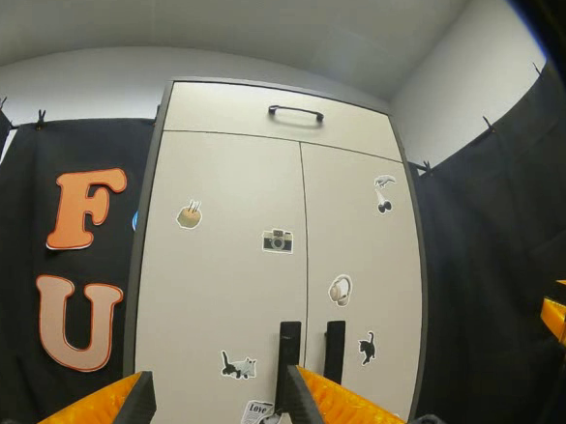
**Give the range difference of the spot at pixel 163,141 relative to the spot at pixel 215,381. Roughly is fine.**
The gap is 0.14 m.

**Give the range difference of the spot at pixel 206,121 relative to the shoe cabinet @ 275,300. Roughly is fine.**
The gap is 0.10 m.

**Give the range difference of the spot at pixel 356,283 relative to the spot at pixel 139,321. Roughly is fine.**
The gap is 0.09 m.

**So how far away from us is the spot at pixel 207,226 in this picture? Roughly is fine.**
Close to 0.46 m.

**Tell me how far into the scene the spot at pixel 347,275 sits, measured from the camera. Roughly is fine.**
Maybe 0.47 m.

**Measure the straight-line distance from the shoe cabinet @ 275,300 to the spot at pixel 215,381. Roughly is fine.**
About 0.16 m apart.

